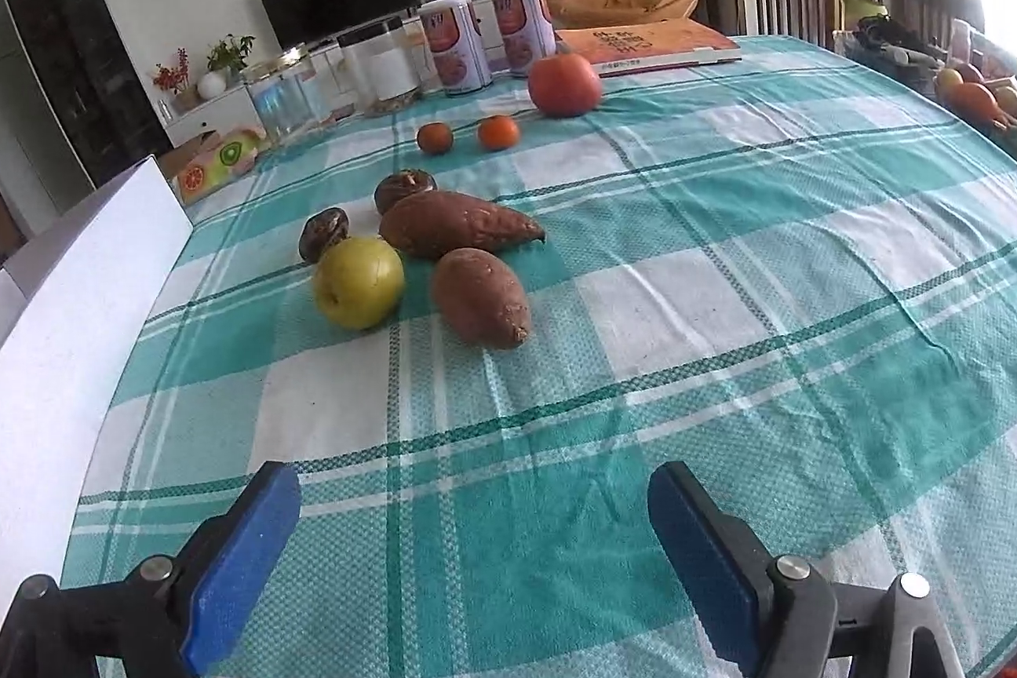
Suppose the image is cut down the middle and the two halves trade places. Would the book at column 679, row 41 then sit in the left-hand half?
yes

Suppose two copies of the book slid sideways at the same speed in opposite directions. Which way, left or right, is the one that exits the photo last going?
left

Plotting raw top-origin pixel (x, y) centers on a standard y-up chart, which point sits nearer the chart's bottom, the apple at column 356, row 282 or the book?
the book

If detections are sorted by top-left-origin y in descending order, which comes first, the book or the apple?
the apple

